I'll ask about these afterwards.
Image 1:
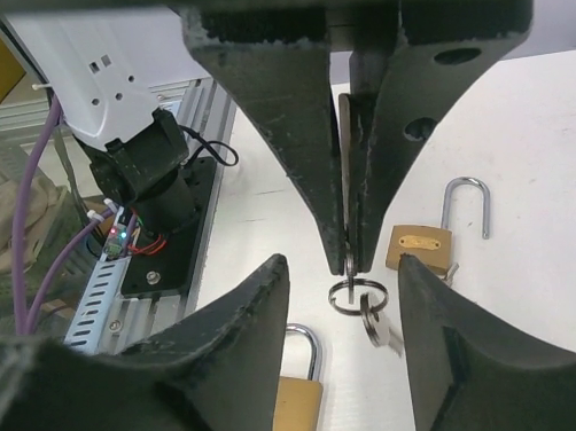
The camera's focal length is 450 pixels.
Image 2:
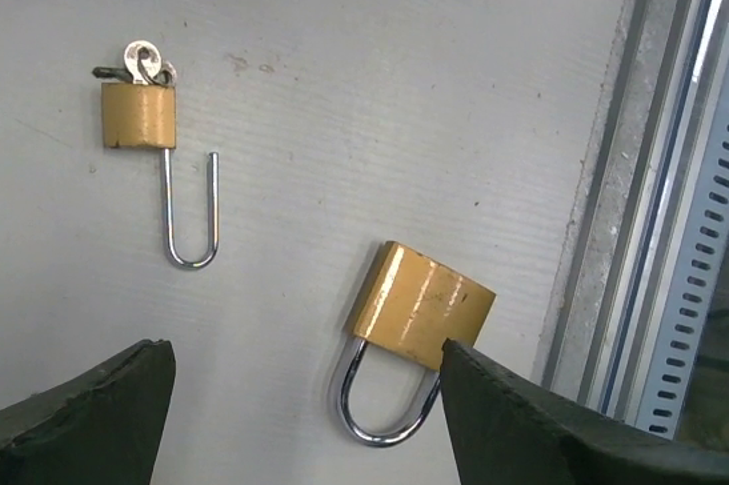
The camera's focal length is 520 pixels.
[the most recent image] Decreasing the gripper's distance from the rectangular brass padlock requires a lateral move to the left.
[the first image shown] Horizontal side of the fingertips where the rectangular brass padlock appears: right
